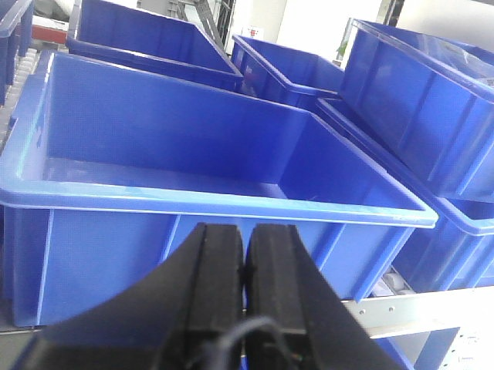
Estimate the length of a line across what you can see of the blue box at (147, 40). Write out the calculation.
Physical span: about 33.4 cm
Endpoints: (70, 22), (229, 60)
Apparent span = sqrt((229 - 70)^2 + (60 - 22)^2) = 163 px
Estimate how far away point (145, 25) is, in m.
1.03
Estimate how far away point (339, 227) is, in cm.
42.4
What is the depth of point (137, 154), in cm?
63.3
